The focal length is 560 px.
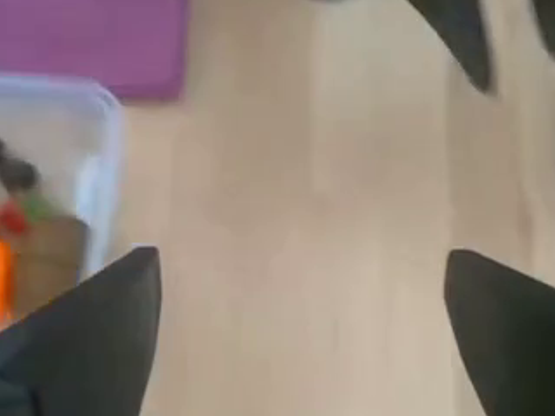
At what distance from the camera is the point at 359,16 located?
1.393 ft

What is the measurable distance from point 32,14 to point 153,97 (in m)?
0.114

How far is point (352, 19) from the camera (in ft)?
1.389

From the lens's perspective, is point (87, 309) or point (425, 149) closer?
point (87, 309)

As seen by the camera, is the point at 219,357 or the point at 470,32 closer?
the point at 470,32

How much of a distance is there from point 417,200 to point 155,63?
204 millimetres

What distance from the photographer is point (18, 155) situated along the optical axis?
14.75 inches

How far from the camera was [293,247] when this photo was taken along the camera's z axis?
0.372 meters

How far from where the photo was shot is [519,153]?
402mm

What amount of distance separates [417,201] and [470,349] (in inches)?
11.68

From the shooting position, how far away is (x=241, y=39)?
16.24 inches

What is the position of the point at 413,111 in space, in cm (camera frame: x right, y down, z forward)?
(9.6, -6.9, 40.5)

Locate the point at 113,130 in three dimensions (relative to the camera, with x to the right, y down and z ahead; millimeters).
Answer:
(-115, -54, 384)

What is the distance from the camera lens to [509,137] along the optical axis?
1.328 ft

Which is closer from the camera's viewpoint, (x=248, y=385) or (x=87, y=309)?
(x=87, y=309)

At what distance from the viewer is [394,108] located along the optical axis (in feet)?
1.329

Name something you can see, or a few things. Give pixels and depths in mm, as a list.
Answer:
- magenta mat (35,11): 399 mm
- brown kiwi (49,257): 314 mm

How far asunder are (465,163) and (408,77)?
0.247ft
